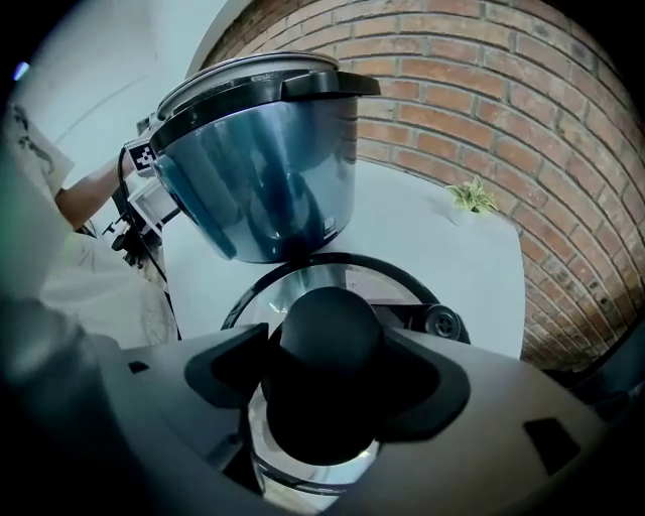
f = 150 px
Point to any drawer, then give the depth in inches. The camera can't see the drawer from here.
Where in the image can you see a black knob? [328, 332]
